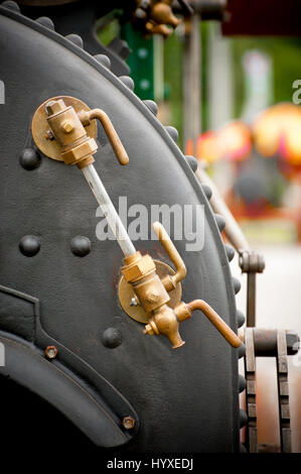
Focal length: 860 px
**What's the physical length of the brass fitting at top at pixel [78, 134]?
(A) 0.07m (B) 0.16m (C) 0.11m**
(B) 0.16m

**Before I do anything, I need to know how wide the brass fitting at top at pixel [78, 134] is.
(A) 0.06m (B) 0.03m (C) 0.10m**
(C) 0.10m

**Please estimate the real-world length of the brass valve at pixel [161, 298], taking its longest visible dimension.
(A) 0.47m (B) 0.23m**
(B) 0.23m

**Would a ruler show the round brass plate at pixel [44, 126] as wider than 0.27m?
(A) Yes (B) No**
(B) No

